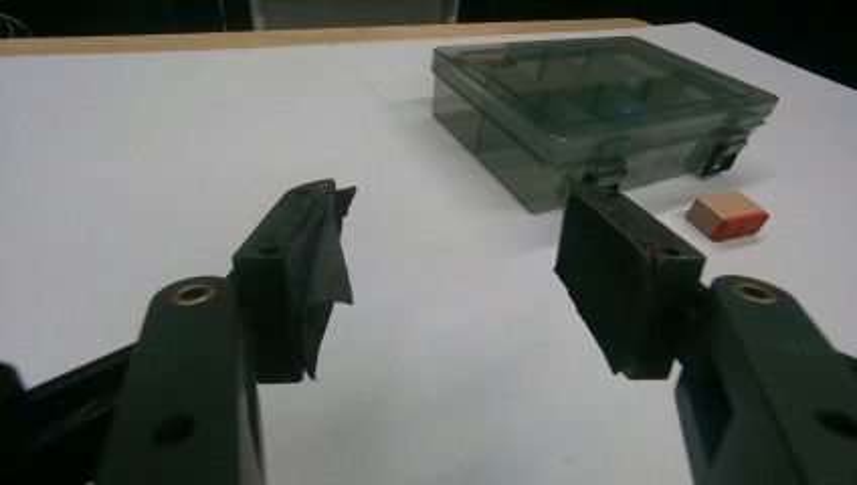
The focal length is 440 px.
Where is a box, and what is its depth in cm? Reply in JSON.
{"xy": [524, 114], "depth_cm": 23.4}
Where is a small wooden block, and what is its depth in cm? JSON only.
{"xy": [724, 215], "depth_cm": 24.5}
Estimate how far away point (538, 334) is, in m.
0.187
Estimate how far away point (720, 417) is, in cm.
6.8
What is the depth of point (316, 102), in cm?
31.7
